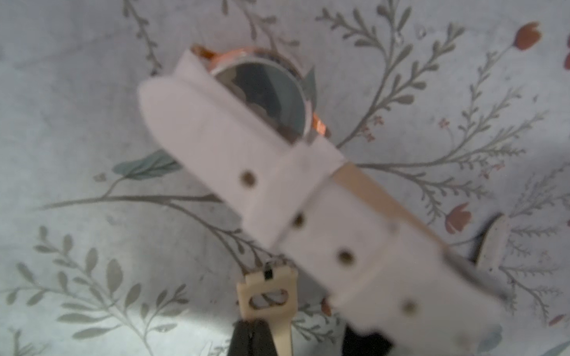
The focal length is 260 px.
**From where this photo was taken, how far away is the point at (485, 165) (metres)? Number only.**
0.100

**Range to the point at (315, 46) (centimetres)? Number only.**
7.1

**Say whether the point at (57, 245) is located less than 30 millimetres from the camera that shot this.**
no

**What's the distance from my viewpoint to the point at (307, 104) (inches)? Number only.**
2.7

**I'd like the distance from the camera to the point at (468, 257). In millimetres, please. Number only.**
115

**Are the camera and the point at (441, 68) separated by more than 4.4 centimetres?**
yes

